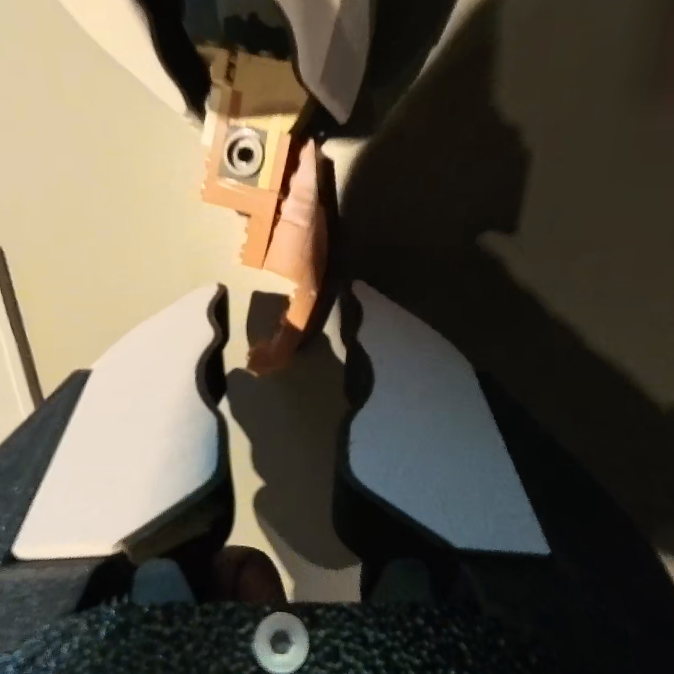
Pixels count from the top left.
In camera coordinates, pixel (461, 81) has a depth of 13.9 cm.
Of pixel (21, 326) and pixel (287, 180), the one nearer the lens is pixel (287, 180).
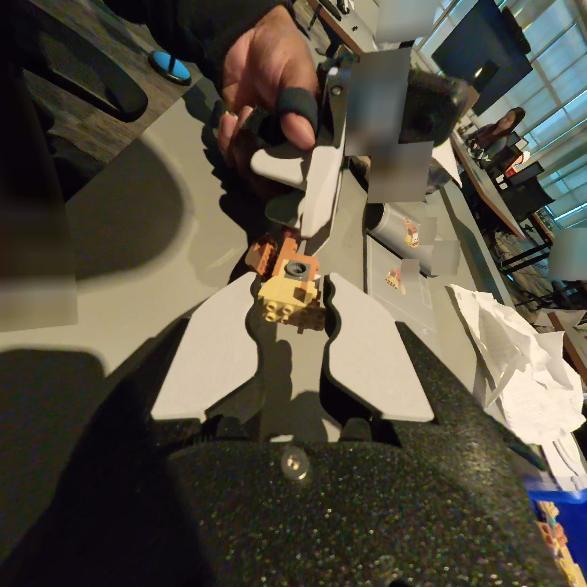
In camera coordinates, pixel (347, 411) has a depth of 7.0 cm.
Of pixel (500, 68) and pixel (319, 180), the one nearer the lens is pixel (319, 180).
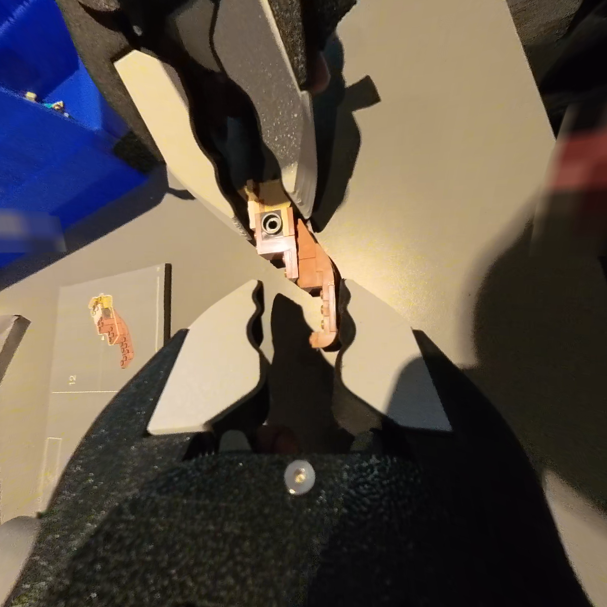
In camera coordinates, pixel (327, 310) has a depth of 13.1 cm.
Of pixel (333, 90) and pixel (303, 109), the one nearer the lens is pixel (303, 109).
